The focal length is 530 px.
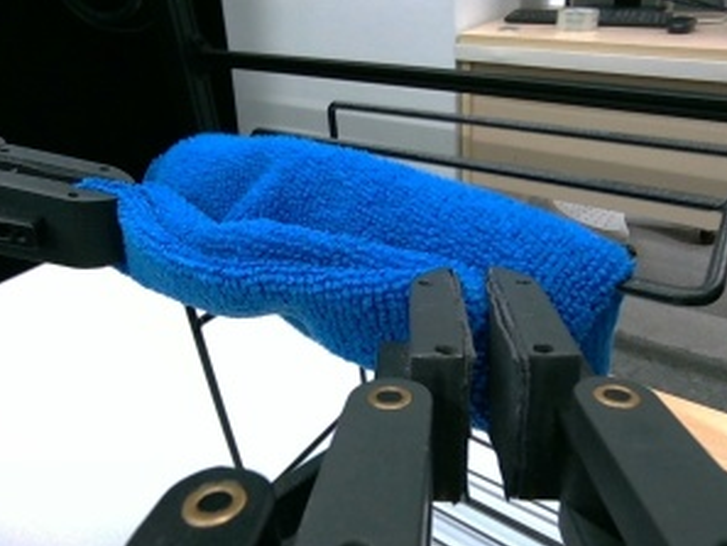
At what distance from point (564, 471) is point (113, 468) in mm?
429

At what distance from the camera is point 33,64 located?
1414mm

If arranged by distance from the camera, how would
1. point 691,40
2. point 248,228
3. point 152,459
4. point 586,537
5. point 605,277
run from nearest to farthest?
point 586,537
point 605,277
point 248,228
point 152,459
point 691,40

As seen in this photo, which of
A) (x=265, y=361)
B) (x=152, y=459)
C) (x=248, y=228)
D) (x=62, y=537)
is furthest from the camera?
(x=265, y=361)

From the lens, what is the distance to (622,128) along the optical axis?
4.015 feet

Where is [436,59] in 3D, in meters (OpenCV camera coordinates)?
(0.199, -0.568, 1.405)

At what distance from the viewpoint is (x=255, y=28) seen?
1.722 meters

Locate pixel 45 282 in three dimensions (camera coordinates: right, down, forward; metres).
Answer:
(-0.377, 0.012, 0.679)

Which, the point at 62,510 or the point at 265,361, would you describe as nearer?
the point at 62,510

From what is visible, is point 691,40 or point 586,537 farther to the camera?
point 691,40

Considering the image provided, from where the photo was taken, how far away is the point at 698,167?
3.832 feet

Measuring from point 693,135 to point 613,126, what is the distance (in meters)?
0.182

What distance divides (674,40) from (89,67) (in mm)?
1475

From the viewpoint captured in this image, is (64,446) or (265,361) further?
(265,361)

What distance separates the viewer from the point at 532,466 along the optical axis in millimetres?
75

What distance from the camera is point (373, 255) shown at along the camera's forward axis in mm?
105

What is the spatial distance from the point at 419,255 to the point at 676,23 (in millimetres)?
1439

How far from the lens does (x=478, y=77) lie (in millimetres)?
1051

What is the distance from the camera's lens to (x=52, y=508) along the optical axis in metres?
0.400

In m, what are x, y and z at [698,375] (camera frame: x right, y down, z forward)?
(0.833, 0.256, 1.232)

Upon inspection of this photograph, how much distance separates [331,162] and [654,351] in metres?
1.437

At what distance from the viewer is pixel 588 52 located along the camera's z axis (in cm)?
114.3

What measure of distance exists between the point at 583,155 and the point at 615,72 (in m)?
0.251
